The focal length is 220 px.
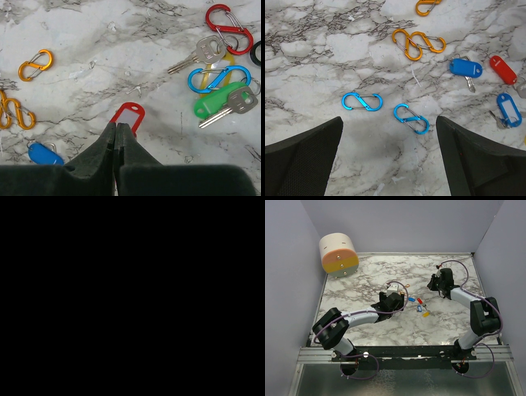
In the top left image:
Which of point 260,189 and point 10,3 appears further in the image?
point 10,3

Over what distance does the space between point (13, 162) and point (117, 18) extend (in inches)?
8.35

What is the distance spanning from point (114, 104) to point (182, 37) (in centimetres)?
9.4

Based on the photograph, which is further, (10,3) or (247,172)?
(10,3)

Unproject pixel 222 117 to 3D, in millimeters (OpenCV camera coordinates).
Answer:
(83, 18, 194)

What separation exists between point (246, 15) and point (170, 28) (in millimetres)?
67

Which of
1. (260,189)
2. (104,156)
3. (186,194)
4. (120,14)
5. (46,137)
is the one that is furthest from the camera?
(46,137)

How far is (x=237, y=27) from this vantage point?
0.187m

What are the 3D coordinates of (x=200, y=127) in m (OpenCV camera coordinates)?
(0.064, 0.027, 0.199)

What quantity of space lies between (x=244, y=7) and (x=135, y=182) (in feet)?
0.685

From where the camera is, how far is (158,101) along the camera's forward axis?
0.211 metres

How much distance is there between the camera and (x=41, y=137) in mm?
250

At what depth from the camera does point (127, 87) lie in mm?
221

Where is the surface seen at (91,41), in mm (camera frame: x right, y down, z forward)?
(-43, -61, 233)

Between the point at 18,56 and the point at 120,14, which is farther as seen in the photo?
the point at 18,56

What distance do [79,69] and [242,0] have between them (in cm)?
17.1

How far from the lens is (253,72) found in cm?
18.7

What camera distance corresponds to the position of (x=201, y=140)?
0.199 metres

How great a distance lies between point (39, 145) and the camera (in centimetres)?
24.4

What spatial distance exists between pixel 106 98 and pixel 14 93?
0.123 metres

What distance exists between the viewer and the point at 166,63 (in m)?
0.209

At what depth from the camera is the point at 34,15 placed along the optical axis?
25.6 cm

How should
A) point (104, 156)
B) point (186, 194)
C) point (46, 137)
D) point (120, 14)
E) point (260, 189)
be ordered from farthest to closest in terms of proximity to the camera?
point (46, 137) > point (120, 14) > point (260, 189) > point (104, 156) > point (186, 194)
